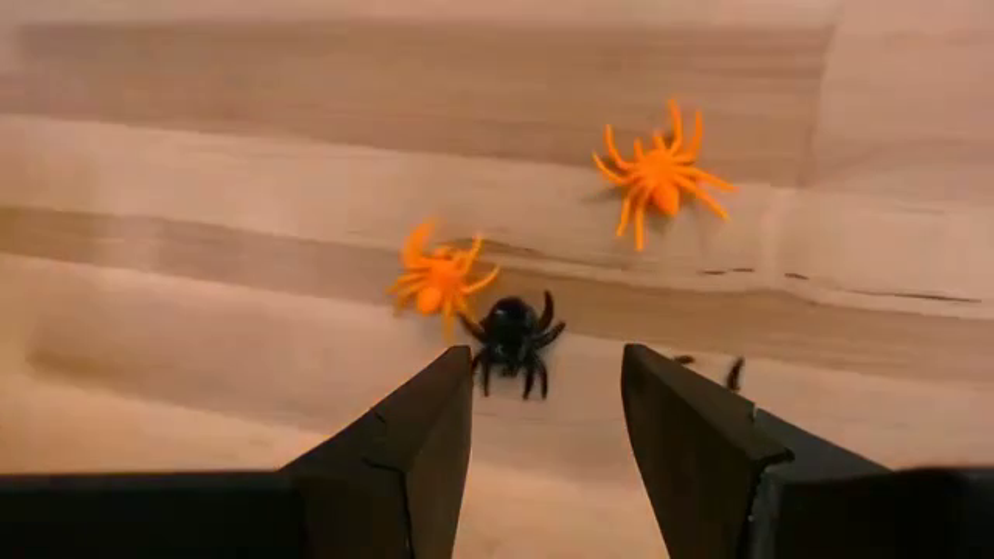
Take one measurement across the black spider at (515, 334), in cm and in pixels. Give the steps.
True span ≈ 2.7 cm
Opposite edges: (507, 299), (529, 391)
Apparent span = √((529 - 507)² + (391 - 299)²) = 95 px
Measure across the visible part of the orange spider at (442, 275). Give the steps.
True span ≈ 2.2 cm
Opposite edges: (403, 253), (473, 293)
Apparent span = √((473 - 403)² + (293 - 253)²) = 81 px
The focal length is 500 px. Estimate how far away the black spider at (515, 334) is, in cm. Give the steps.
Distance = focal length × true span / apparent span = 500 × 2.7 / 95 = 14.2 cm
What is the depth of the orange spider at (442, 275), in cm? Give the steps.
Distance = focal length × true span / apparent span = 500 × 2.2 / 81 = 13.6 cm
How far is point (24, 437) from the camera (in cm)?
17.8
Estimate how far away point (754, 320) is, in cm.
12.5
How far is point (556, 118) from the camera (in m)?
0.125
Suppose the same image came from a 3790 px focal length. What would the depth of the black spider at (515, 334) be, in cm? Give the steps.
Distance = focal length × true span / apparent span = 3790 × 2.7 / 95 = 107.7 cm
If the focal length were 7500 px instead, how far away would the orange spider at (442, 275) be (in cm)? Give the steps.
Distance = focal length × true span / apparent span = 7500 × 2.2 / 81 = 203.7 cm
